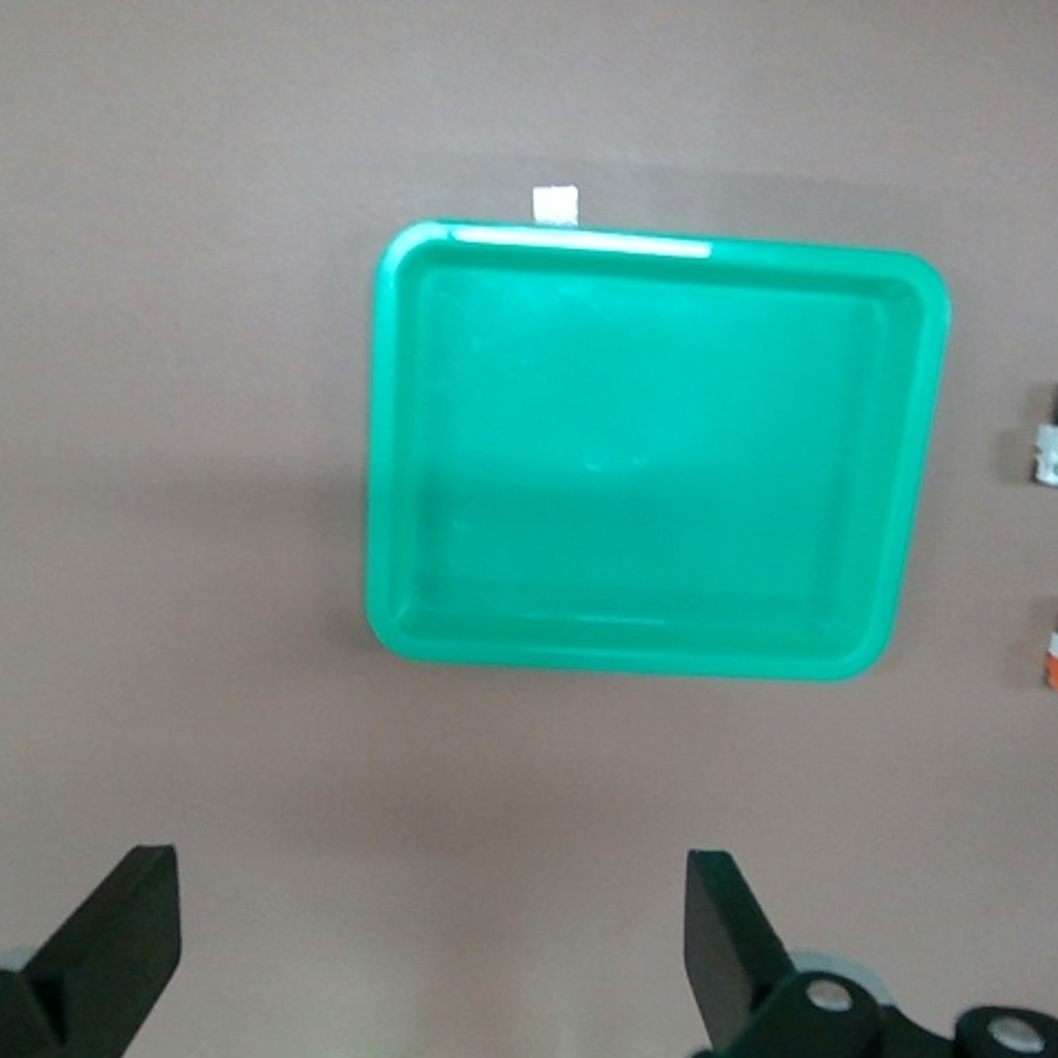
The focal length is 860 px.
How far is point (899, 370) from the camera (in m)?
0.514
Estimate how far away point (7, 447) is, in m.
0.534
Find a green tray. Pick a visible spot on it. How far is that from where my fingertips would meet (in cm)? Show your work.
Where the fingertips would meet: at (435, 868), depth ≈ 16.4 cm
Green tray: at (647, 443), depth ≈ 53.9 cm
Ahead = object depth − fingertip depth = 53.9 − 16.4 = 37.5 cm
Right of the fingertips ≈ 10.9 cm
Down from the fingertips ≈ -12.5 cm
Total distance = √(ahead² + right² + down²) = √(37.5² + 10.9² + (-12.5)²) = 41.0 cm
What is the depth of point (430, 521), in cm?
54.9
